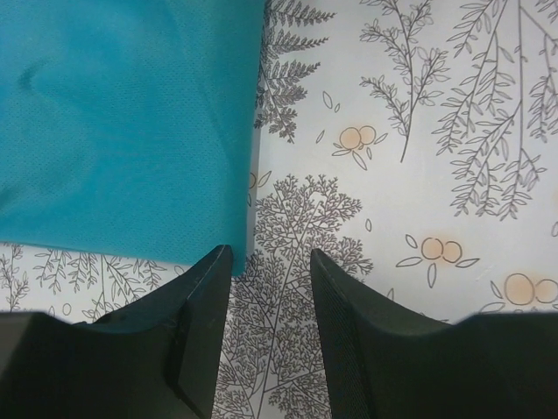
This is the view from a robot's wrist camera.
Measured from the camera, pixel (304, 401) is sixteen centimetres away.
The direct distance between pixel (83, 189) and pixel (118, 76) works out to six centimetres.
Comparing pixel (375, 211) with pixel (349, 304), the object at greater depth is pixel (375, 211).
The camera is separated from pixel (118, 76) by seventeen centimetres.
From where the picture was taken, pixel (83, 189) is about seventeen centimetres away.
Relative to the camera, pixel (44, 25) sits at a depth of eighteen centimetres.
Pixel (81, 243) is at a depth of seventeen centimetres.
